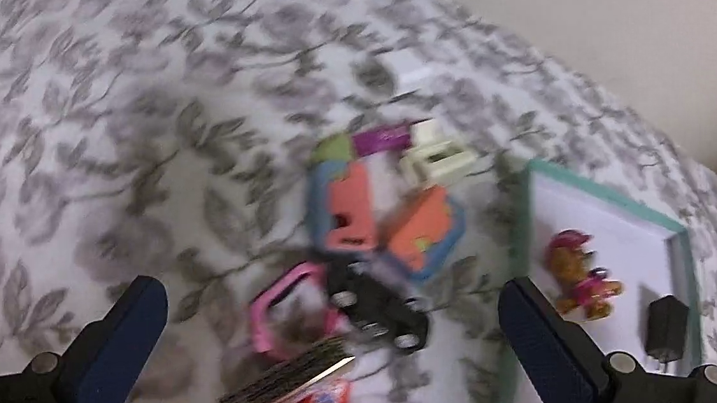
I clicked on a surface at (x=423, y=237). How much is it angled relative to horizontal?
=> approximately 5°
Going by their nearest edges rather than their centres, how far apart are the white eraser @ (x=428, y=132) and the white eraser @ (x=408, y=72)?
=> approximately 2 inches
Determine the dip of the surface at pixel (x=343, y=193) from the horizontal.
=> approximately 4°
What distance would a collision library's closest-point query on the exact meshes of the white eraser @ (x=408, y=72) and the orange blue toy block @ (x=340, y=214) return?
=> approximately 4 inches
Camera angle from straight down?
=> approximately 33°
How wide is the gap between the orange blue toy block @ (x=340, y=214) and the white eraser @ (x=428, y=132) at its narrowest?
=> approximately 2 inches
